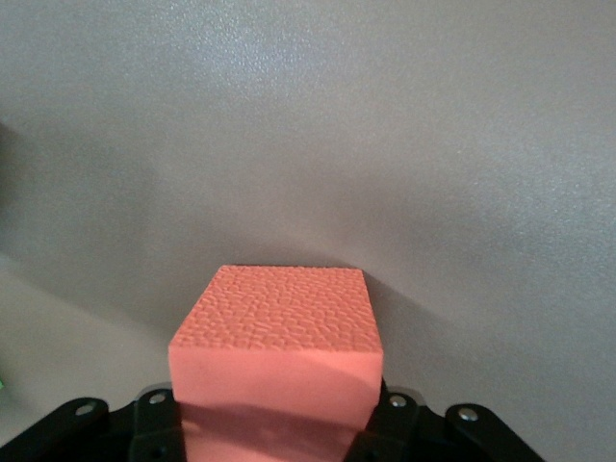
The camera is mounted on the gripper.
Now determine: the spot at pixel (386, 326) or the spot at pixel (527, 198), which is farther from the camera? Return JSON.
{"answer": "spot at pixel (386, 326)"}

Find out if the spot at pixel (373, 103) is farther than 30 centimetres from the camera
Return JSON.
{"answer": false}

From where this photo was taken, how far away is the spot at pixel (2, 183)? I need it in centimetres. Return JSON.
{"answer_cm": 17.1}

camera to the spot at pixel (173, 422) distance pls
I need it in centimetres. Return JSON.
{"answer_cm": 9.8}

